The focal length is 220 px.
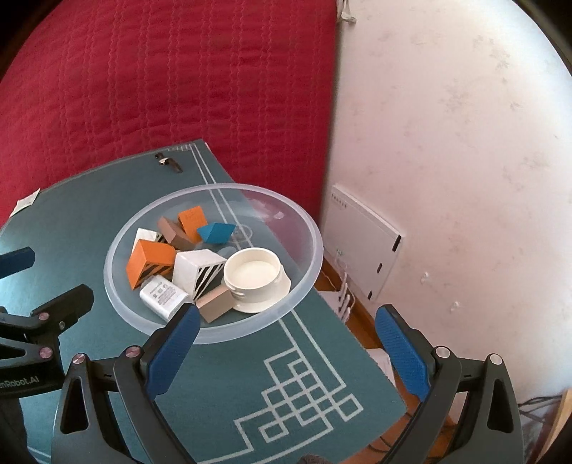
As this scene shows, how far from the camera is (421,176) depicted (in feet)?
1.727

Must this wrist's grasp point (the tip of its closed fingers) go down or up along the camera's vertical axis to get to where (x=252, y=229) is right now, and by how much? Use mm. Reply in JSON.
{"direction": "up", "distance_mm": 52}

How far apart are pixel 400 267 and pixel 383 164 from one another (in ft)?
1.153

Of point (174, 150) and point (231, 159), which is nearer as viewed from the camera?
point (174, 150)

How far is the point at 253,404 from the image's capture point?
123mm

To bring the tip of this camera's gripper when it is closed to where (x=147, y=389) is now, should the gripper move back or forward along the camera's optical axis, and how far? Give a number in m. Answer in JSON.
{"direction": "back", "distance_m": 0.079}

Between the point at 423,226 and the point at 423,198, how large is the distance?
0.082 meters

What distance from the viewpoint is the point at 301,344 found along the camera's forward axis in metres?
0.162

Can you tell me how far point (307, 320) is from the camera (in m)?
0.180

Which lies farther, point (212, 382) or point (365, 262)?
point (365, 262)

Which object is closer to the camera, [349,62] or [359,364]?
[359,364]

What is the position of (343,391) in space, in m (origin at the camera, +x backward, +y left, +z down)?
(-0.132, -0.042, 0.110)

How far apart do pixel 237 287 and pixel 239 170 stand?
2.149ft

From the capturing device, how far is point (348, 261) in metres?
0.931

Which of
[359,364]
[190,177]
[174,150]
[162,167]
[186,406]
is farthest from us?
[174,150]

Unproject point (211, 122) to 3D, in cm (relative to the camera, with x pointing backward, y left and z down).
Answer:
(-60.2, 24.1, -38.3)

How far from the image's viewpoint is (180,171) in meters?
0.407

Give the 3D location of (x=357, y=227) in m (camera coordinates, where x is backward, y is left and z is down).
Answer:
(-0.829, -0.276, -0.056)

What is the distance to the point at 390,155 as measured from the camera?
0.612 meters

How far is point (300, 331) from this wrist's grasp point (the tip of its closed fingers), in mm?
58

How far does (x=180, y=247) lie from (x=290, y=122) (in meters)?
0.687

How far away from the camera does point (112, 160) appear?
1.654ft

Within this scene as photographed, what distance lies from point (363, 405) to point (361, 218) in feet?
2.431

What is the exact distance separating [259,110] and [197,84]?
0.234 m

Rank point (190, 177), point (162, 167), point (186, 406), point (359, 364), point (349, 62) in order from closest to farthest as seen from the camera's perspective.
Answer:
point (186, 406)
point (359, 364)
point (190, 177)
point (162, 167)
point (349, 62)

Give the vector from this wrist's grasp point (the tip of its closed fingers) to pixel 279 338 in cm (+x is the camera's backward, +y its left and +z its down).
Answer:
(-3.7, 0.7, 4.1)

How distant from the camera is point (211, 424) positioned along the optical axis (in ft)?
0.349
